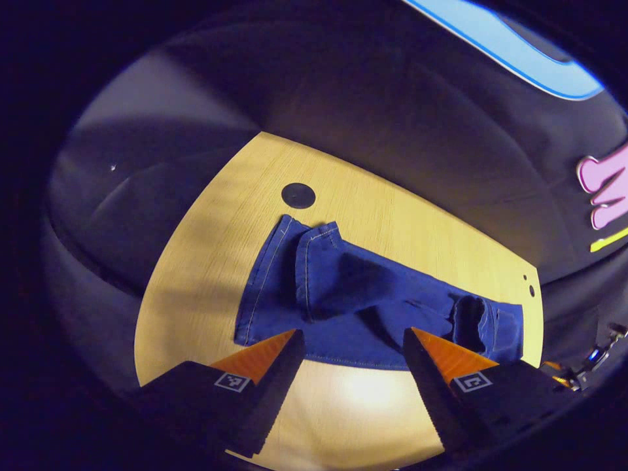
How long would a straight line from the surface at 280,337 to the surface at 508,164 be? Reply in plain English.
Roughly 37.5 centimetres.
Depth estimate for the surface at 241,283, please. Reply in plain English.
Roughly 29.0 centimetres from the viewpoint.
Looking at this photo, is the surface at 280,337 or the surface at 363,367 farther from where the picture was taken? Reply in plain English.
The surface at 363,367 is further away.
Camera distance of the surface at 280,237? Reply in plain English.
Close to 33.0 centimetres.
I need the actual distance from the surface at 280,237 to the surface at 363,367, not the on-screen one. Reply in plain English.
About 27.2 centimetres, straight-line.
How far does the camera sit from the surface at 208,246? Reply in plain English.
That's 30.2 centimetres.
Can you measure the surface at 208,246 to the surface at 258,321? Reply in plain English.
roughly 14.9 centimetres
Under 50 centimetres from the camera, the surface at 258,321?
yes
